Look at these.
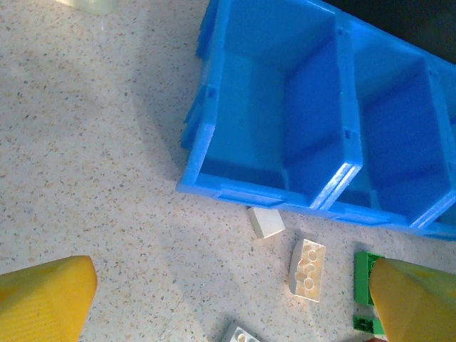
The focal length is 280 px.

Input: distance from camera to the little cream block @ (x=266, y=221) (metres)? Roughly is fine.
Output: 0.32 m
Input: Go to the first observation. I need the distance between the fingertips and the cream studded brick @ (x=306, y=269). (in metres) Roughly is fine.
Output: 0.26 m
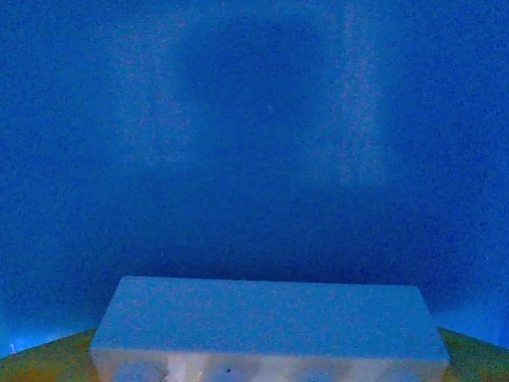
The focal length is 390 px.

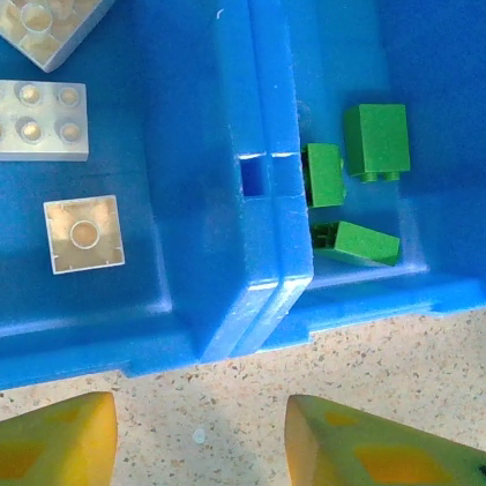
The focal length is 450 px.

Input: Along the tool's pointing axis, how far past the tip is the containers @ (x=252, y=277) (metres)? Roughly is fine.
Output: 0.04 m
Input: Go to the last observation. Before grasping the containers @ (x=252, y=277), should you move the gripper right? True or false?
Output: true
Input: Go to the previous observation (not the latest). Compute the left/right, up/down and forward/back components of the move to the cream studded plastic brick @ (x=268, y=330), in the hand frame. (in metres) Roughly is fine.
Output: right 0.00 m / up 0.02 m / back 0.02 m
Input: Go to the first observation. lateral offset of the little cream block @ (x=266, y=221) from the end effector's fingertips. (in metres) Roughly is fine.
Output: right 0.04 m
